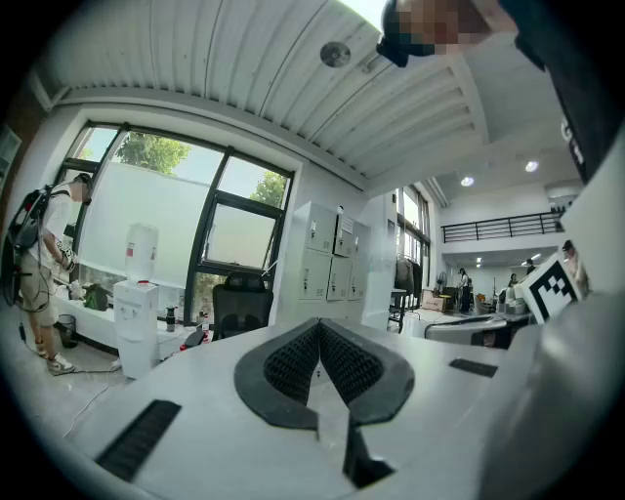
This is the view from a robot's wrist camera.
- Work out how far the surface at x=358, y=115 is from the camera's viewpoint. No need to be exact.
- 4 feet
- Depth of the surface at x=252, y=246 from the viewer? No need to be exact.
- 6 feet
- How far into the scene is the surface at x=219, y=181, counting from the camera? No need to be exact.
- 5 feet
